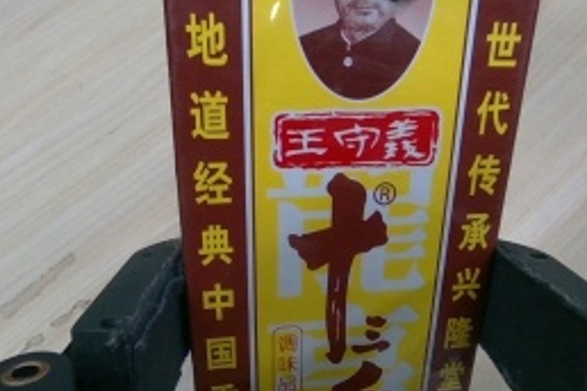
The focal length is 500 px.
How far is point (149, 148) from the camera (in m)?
0.256
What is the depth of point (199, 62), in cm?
7.0
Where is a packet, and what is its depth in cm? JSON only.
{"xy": [344, 89], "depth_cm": 7.4}
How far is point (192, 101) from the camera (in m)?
0.072
